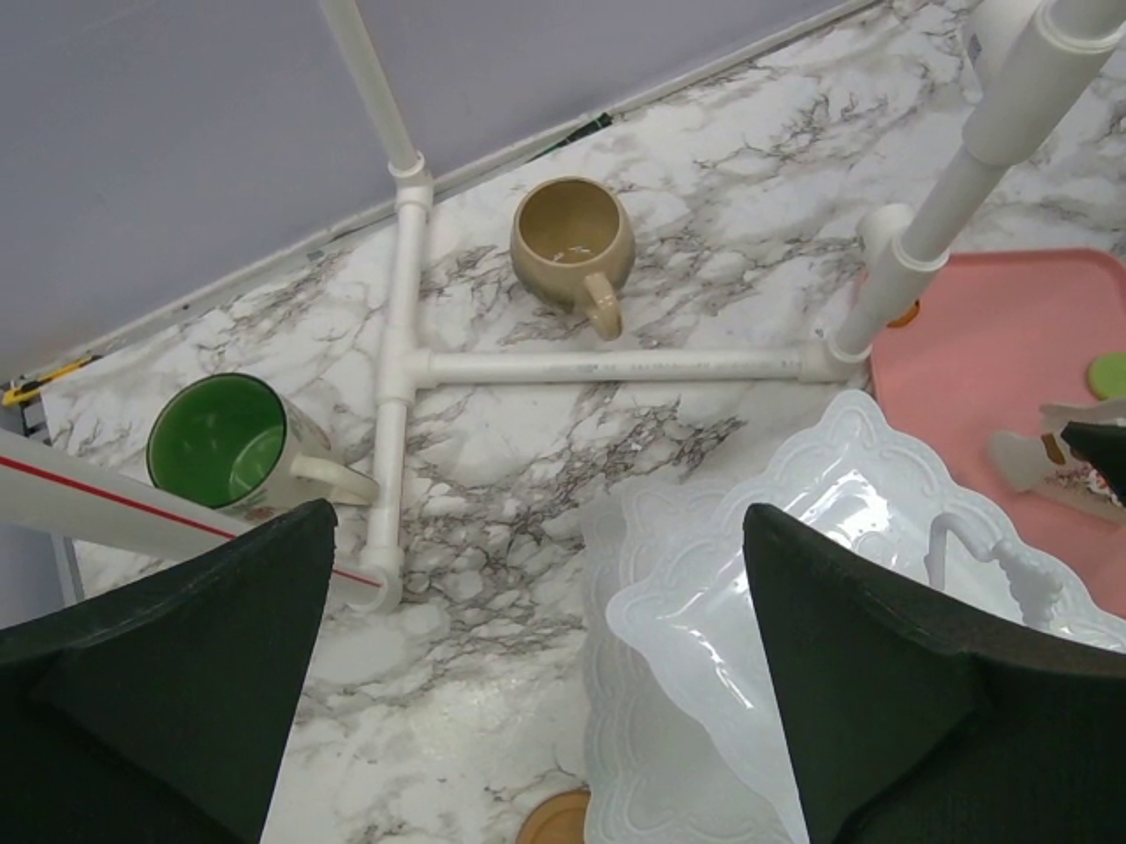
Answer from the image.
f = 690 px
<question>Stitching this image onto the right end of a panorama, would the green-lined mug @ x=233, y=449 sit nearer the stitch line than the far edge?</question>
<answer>yes</answer>
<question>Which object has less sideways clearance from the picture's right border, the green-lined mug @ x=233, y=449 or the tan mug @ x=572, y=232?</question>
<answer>the tan mug</answer>
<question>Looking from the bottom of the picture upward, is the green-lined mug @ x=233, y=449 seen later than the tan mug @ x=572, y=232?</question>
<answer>no</answer>
